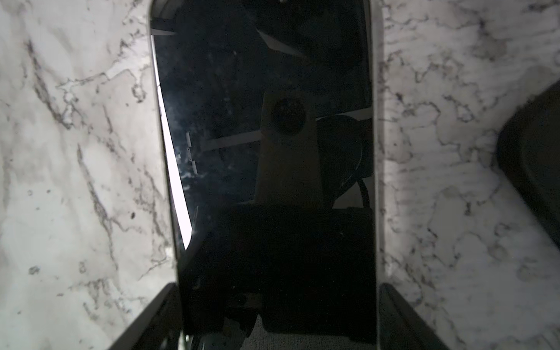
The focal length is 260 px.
How do pixel (x=130, y=296) and pixel (x=508, y=160) compare, which is closer to the camera?
Answer: pixel (x=508, y=160)
Compute the depth of pixel (x=92, y=108) in camera coordinates. Answer in centimeters.
Answer: 10
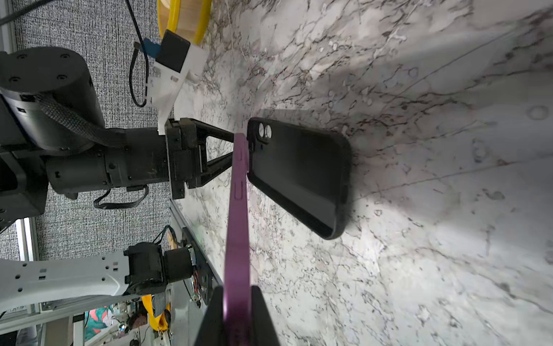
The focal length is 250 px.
How do pixel (x=93, y=20) and pixel (x=478, y=77) compare, which is closer to the camera?
Answer: pixel (x=478, y=77)
Compute the depth of pixel (x=315, y=65) in camera coordinates. Answer in centimeters.
Answer: 21
